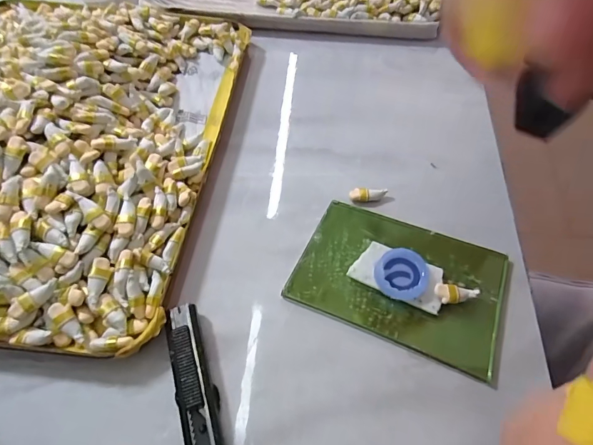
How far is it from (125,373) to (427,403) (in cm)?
13.9

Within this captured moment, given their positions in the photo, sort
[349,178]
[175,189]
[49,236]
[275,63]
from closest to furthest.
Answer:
[49,236] → [175,189] → [349,178] → [275,63]

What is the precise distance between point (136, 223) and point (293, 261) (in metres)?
0.082

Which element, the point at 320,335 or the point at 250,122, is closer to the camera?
the point at 320,335

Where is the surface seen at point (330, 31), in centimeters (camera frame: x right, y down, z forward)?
(2.7, -14.7, 30.7)

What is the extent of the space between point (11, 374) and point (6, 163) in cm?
10.0

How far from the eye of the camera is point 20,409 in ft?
0.590

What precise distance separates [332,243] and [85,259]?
0.122 m

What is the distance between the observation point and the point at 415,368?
7.33 inches

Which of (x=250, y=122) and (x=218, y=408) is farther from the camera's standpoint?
(x=250, y=122)

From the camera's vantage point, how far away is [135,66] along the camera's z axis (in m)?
0.272

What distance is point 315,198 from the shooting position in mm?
236

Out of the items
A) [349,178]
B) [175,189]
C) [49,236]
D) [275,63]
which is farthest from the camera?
[275,63]

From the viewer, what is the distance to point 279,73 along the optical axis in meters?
0.290

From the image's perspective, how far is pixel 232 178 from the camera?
0.799ft

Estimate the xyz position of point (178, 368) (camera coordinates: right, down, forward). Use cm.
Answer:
(-5.2, 6.5, 17.9)

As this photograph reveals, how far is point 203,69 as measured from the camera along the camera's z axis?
11.36 inches

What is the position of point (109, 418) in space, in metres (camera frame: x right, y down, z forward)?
(-0.082, 0.086, 0.178)

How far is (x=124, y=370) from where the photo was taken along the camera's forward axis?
0.616 ft

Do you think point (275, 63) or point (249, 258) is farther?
point (275, 63)

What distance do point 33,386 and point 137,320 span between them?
0.171 ft

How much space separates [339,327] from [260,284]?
46 millimetres

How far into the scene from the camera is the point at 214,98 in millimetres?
271
